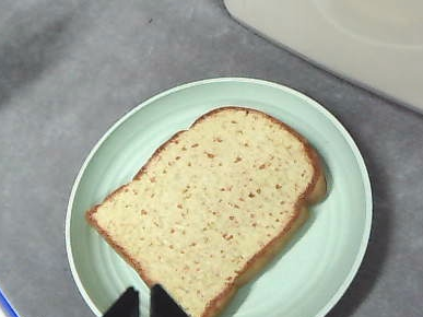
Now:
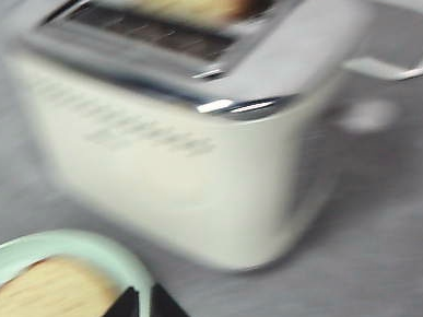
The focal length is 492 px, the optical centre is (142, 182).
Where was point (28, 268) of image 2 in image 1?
[206, 116]
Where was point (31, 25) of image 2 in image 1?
out of view
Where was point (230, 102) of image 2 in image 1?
out of view
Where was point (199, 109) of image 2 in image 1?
out of view
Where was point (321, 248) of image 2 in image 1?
out of view
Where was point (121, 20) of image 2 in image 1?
out of view
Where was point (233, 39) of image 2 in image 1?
out of view
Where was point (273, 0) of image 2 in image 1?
out of view
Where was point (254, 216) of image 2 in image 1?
out of view
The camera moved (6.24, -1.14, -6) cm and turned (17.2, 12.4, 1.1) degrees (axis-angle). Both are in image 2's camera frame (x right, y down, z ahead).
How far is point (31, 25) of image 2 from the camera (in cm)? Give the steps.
Match in image 1: out of view, so can't triangulate
Depth by eye ~ 36.8 cm
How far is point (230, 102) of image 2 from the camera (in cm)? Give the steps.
Match in image 1: out of view, so can't triangulate
Depth by eye ~ 27.8 cm
